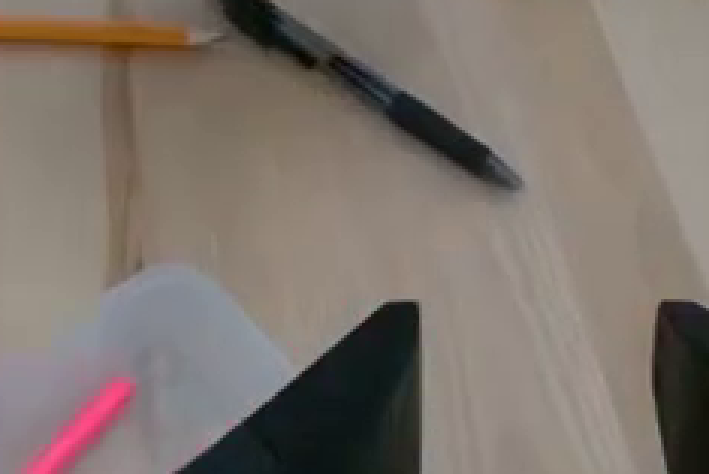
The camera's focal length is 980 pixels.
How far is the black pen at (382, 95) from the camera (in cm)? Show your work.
Actual size ~ 10.8 cm
Edges: (272, 22), (518, 186)
Size in the image = sqrt((518 - 272)**2 + (186 - 22)**2) = 296 px
Distance from the camera = focal length * actual size / size in the image = 980 * 10.8 / 296 = 35.8 cm
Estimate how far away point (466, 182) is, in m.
0.344
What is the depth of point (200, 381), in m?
0.283
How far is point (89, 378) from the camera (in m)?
0.277
